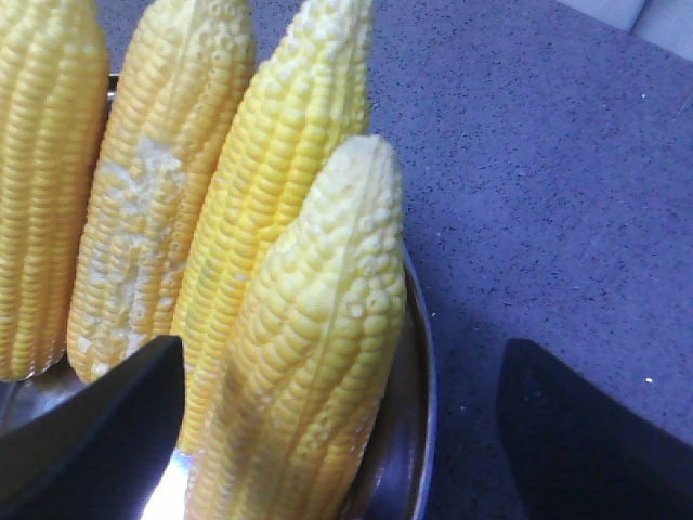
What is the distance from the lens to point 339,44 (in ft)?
0.46

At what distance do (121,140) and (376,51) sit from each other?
272 millimetres

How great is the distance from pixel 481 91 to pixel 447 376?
0.21 meters

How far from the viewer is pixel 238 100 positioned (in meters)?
0.18

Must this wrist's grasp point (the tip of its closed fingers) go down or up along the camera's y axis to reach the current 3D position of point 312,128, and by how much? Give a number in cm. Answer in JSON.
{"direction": "up", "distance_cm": 6.1}

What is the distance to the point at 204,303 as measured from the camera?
0.17 metres

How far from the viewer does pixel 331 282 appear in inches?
4.96

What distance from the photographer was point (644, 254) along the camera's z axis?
12.83 inches

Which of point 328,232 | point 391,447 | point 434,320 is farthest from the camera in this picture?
point 434,320

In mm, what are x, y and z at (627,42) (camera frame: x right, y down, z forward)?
(211, -150, 407)

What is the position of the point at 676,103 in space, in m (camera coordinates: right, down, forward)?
(0.231, -0.098, 0.380)

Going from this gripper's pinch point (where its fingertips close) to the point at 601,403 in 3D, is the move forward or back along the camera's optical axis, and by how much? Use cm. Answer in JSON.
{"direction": "back", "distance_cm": 3.0}

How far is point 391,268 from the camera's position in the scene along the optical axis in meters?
0.13

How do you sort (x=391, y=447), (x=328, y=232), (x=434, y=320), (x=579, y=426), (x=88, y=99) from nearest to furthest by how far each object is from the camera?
(x=579, y=426) < (x=328, y=232) < (x=391, y=447) < (x=88, y=99) < (x=434, y=320)

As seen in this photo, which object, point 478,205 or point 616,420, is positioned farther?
point 478,205

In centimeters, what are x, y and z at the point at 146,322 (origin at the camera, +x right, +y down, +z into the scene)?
(-7.4, 3.0, 20.1)

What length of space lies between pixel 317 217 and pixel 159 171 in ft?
0.25

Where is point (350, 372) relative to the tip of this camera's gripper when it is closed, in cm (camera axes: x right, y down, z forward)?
(0.1, 0.2, 1.3)

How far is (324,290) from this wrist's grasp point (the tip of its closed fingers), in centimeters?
2.0

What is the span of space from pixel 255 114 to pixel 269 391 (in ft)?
0.24

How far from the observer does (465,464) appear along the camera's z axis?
0.893 feet

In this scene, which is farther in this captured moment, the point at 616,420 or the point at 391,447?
the point at 391,447

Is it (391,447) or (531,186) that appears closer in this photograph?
(391,447)

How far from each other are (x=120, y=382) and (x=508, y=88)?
0.36m

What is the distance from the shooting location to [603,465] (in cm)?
7.4

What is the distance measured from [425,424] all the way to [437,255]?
179mm

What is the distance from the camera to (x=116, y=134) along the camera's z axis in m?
0.18
